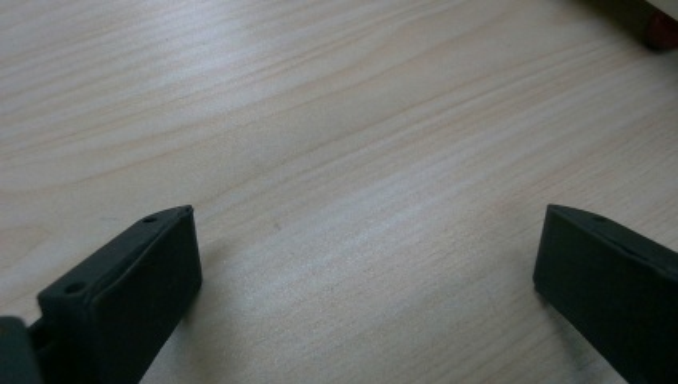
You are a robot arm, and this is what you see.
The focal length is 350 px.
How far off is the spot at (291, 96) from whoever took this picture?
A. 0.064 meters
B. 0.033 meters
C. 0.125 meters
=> C
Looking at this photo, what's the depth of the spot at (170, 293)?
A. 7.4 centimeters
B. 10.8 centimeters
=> A
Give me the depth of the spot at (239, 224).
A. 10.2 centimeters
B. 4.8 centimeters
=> A
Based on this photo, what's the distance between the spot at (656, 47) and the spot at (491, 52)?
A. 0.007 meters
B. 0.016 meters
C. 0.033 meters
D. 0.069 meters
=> D
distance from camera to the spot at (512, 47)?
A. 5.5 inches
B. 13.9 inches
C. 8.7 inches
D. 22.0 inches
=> A
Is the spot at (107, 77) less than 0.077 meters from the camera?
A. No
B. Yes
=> A
